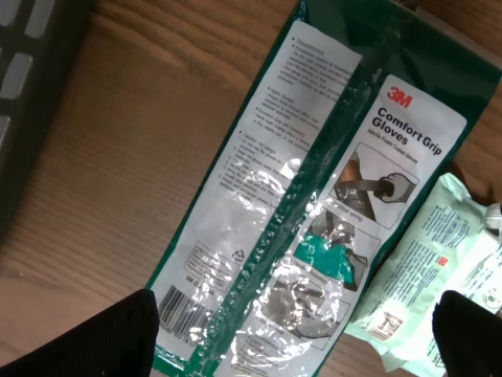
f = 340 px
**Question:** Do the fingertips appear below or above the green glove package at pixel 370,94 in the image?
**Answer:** In the image, the fingertips are below the green glove package at pixel 370,94.

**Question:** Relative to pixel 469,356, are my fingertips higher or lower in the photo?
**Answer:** In the photo, the fingertips appear higher than pixel 469,356.

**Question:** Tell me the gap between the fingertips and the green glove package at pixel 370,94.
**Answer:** It measures 0.156 m.

